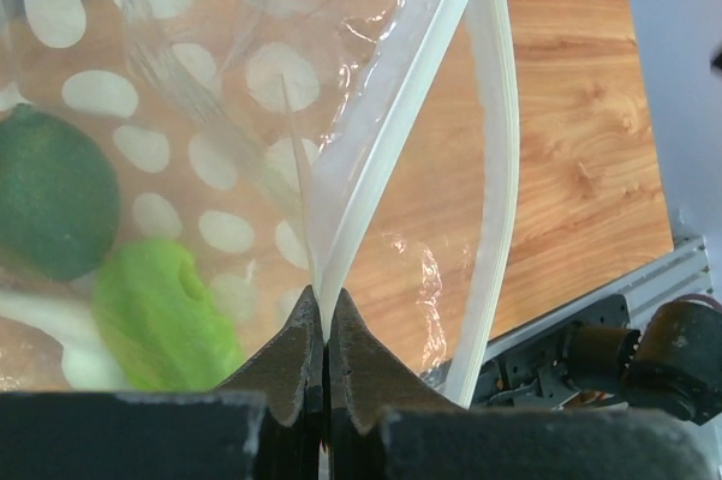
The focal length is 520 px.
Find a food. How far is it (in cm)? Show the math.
Location: (40, 178)
Edges: (11, 270), (73, 125)
Apparent span = sqrt((73 - 11)^2 + (270 - 125)^2) = 158 px
True span: about 8.1 cm
Distance = focal length * true span / apparent span = 520 * 8.1 / 158 = 26.7 cm
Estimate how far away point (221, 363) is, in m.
0.277
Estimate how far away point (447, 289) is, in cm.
43.6
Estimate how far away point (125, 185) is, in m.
0.281
